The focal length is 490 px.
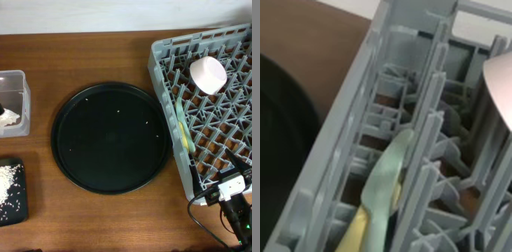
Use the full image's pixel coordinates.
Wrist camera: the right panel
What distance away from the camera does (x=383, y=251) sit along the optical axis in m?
0.286

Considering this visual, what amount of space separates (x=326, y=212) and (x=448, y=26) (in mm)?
260

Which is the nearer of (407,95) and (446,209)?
(446,209)

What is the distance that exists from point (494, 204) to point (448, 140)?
0.090m

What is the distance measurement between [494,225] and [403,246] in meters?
0.083

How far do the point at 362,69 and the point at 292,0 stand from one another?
36.2 centimetres

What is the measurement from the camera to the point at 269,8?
600 millimetres

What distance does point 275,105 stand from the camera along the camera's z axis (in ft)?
1.381

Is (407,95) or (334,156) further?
(407,95)

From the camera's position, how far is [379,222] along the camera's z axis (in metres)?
0.294

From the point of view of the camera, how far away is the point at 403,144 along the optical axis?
1.126 feet

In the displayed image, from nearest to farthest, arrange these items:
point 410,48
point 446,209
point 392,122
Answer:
point 446,209 < point 392,122 < point 410,48

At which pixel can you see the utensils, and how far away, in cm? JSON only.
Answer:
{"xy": [359, 236], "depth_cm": 28.8}

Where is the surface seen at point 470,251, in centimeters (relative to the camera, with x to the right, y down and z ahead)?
(5.3, 7.8, 31.6)

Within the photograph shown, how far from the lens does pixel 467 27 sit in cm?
60.8

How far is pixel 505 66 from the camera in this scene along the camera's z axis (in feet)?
1.187

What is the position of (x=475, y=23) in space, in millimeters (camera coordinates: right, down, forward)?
(111, -128, 602)

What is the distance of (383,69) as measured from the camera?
495 millimetres
